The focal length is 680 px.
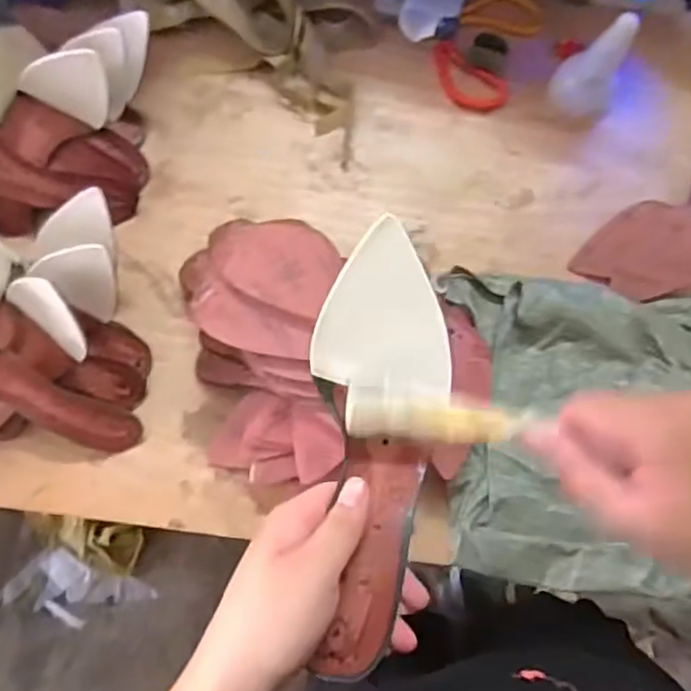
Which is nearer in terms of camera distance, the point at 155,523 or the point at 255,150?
the point at 155,523

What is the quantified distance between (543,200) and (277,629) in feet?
1.79

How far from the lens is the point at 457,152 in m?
0.75

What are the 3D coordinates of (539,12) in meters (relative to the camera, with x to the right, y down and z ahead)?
(0.224, -0.383, 0.780)

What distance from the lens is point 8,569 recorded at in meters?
1.25

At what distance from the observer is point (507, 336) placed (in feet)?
2.21

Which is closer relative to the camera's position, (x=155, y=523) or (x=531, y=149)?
(x=155, y=523)

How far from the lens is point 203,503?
645mm

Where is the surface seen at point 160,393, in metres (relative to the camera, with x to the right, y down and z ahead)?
(-0.183, 0.048, 0.672)

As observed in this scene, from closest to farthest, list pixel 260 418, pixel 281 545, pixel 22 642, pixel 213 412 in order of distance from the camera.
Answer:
1. pixel 281 545
2. pixel 260 418
3. pixel 213 412
4. pixel 22 642

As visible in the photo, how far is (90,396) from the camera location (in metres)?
0.63

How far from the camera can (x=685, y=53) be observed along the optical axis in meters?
0.77

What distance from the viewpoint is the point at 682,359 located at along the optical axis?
25.62 inches

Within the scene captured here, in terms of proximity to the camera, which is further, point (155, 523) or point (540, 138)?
point (540, 138)

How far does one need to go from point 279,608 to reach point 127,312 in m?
0.44

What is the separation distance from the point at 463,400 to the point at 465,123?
33.4cm

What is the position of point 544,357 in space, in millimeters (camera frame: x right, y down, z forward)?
(196, 12, 667)

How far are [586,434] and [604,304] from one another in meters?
0.38

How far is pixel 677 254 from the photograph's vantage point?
66.4cm

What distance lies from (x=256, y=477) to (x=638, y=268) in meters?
0.43

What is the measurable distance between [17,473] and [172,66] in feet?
1.52

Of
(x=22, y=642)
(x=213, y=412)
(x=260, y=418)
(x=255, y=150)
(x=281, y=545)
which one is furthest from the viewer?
(x=22, y=642)

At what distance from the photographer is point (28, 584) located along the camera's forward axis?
1.24 metres
